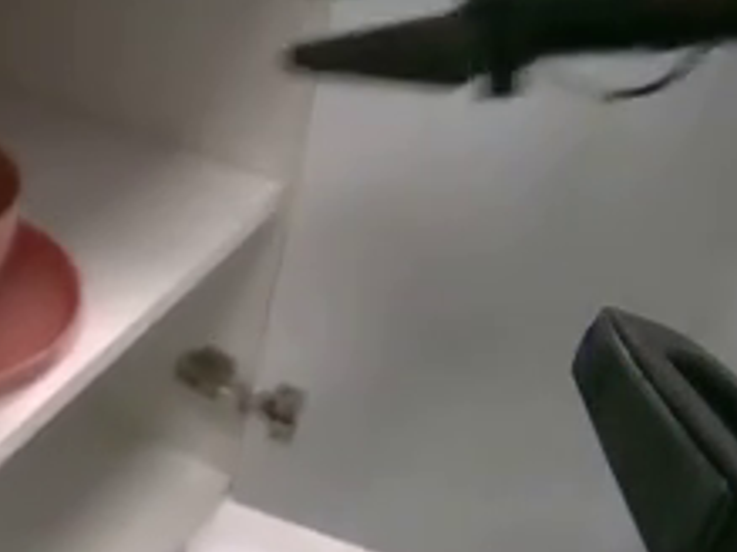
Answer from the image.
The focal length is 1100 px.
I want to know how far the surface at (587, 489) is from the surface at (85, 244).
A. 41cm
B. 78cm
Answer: A
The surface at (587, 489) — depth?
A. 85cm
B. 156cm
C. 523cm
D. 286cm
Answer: A
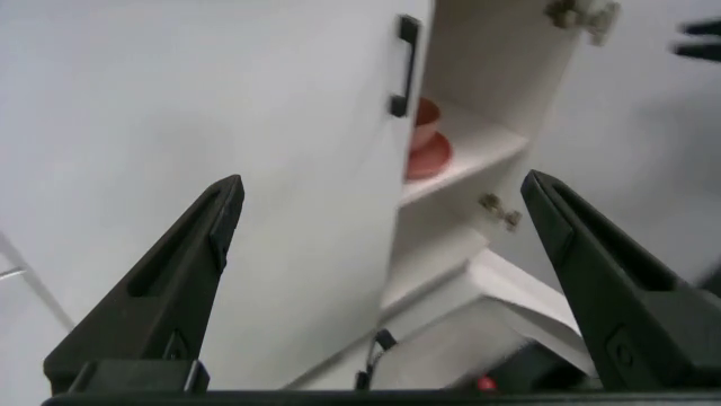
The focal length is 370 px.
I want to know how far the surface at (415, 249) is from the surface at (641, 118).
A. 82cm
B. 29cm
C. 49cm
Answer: C
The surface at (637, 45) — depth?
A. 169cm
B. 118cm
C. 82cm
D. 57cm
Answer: D
